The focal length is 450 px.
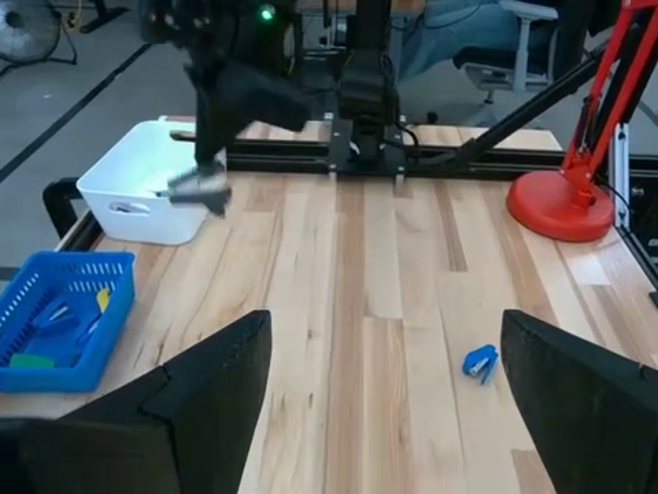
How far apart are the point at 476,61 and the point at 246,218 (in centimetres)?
189.8

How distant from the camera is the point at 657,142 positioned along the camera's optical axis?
249.5 centimetres

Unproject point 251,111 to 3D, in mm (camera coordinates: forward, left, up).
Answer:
(302, 52, 91)

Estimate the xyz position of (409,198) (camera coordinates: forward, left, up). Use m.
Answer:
(0.674, -0.123, 0.074)

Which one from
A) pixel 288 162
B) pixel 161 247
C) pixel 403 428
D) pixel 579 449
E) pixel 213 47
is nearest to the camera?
pixel 579 449

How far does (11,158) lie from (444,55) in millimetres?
2234

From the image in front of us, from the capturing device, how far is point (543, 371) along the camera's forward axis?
8.5 cm

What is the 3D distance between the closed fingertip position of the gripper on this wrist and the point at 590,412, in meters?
0.048

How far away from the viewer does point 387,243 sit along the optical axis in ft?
1.949

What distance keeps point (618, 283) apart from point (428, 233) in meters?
0.245

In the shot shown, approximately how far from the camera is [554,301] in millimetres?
515

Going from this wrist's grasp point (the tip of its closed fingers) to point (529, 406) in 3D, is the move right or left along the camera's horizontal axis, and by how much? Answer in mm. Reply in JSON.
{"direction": "right", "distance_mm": 27}

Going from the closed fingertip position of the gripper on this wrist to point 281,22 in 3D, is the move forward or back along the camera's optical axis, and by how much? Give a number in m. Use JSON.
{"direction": "forward", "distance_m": 0.229}

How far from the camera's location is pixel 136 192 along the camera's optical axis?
67.1cm

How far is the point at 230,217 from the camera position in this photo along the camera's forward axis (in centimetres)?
63.9

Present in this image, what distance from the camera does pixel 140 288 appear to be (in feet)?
1.754

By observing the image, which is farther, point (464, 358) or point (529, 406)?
point (464, 358)

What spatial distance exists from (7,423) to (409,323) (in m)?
0.477

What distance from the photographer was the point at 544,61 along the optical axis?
6.857ft

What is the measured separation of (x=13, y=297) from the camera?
460mm

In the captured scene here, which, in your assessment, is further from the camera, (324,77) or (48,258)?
(324,77)

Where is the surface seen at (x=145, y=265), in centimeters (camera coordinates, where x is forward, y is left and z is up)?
(56.6, 22.9, -2.3)

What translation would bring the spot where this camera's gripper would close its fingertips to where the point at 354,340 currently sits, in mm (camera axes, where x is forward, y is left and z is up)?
(366, -12, -80)

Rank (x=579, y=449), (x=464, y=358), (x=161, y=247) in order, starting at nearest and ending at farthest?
(x=579, y=449) < (x=464, y=358) < (x=161, y=247)

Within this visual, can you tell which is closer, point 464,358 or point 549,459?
point 549,459

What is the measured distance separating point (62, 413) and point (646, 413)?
0.478 metres

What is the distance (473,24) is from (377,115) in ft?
5.328
